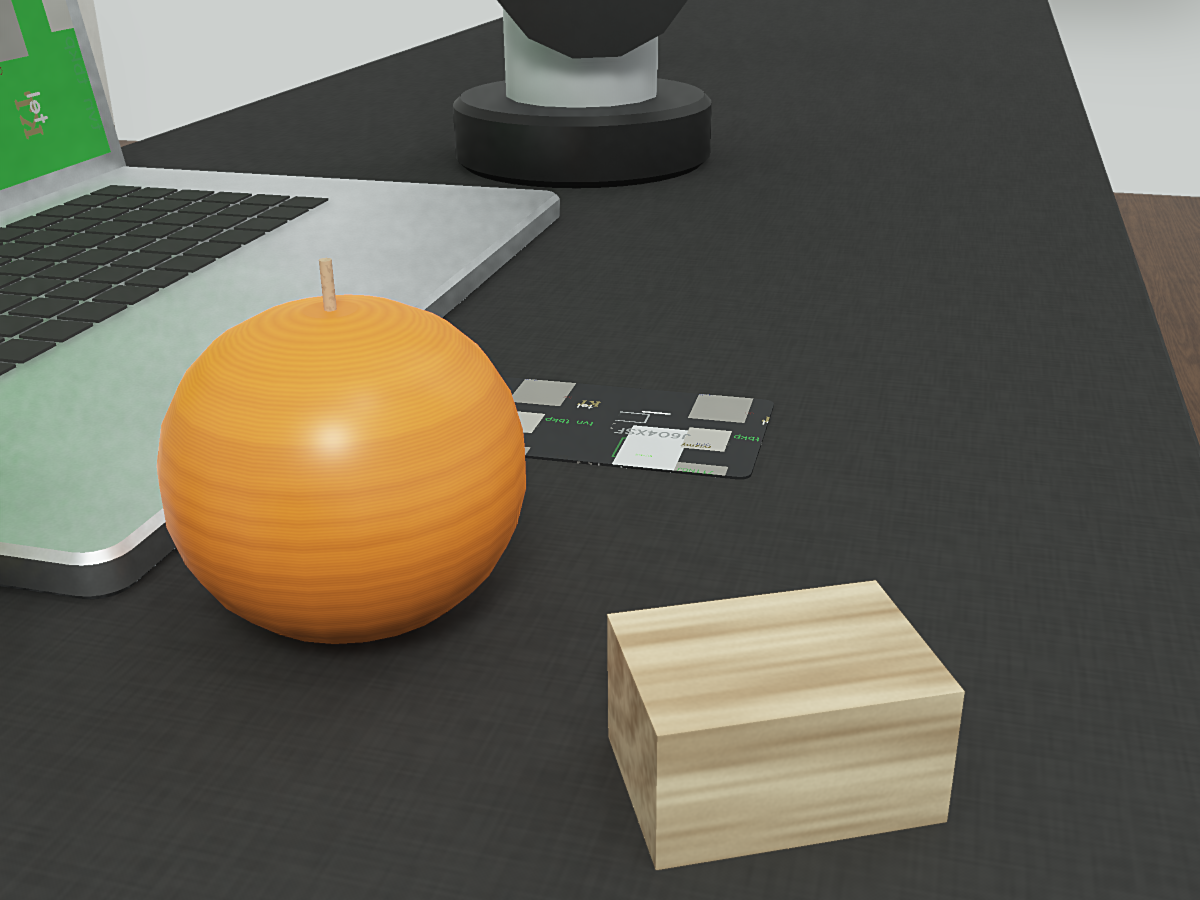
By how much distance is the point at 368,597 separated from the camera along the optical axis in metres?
0.24

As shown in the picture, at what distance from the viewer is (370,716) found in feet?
0.81

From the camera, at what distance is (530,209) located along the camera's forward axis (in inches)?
21.57

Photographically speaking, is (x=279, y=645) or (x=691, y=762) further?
(x=279, y=645)

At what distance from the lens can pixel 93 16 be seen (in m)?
4.77

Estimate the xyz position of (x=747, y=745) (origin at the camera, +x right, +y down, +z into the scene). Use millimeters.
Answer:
(23, 47, 201)

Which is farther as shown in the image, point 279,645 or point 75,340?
point 75,340

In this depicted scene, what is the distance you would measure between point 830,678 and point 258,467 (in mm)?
108

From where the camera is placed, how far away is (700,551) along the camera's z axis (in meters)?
0.30

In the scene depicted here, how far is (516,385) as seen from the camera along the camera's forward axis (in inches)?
15.60

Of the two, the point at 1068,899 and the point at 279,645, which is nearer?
the point at 1068,899

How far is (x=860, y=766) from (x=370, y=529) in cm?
9.6

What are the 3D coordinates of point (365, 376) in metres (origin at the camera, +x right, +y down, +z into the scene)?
(-0.043, -0.014, 0.236)

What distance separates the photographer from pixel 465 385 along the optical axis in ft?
0.81

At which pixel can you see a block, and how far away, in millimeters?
(778, 722), 201 millimeters

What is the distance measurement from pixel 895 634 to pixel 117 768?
0.14 m

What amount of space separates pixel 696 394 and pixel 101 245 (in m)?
0.26

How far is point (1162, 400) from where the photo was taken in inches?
15.06
